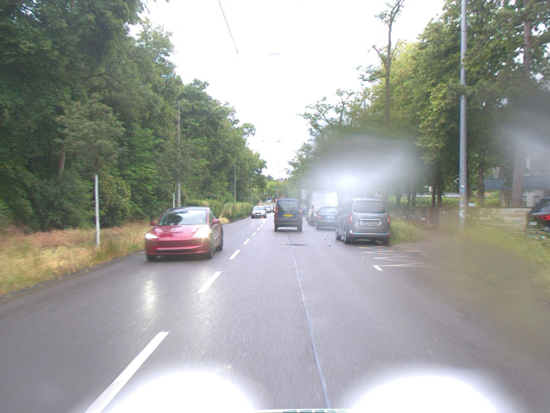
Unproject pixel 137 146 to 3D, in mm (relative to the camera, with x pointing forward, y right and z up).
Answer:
(44343, -10876, 4487)

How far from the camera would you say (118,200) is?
36029 millimetres

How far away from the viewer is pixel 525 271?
11150 millimetres

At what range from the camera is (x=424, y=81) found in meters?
29.3

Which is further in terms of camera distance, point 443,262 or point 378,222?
point 378,222

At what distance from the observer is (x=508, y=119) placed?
2491cm

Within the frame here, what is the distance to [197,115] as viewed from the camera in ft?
217

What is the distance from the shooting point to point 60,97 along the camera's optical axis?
22690mm

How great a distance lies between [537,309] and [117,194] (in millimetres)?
32100

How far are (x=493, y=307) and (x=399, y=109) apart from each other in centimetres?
2724

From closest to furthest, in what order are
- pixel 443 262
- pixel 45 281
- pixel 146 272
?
1. pixel 45 281
2. pixel 146 272
3. pixel 443 262

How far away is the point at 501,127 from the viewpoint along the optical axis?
24.8 metres

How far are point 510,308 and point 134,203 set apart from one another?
37.8 metres

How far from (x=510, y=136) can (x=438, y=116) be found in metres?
4.86

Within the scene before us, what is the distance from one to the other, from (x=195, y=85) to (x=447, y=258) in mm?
55245

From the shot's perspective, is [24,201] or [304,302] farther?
[24,201]

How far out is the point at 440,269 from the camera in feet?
44.1

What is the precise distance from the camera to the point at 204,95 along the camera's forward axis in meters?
66.6

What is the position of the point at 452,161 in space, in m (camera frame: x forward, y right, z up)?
(32.41, 10.51, 2.51)

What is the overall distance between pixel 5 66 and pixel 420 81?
64.1 feet

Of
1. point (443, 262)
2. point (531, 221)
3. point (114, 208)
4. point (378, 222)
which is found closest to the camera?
point (443, 262)

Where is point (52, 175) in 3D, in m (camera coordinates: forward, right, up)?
(33.54, -13.18, 1.76)

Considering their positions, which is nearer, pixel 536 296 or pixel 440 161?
pixel 536 296
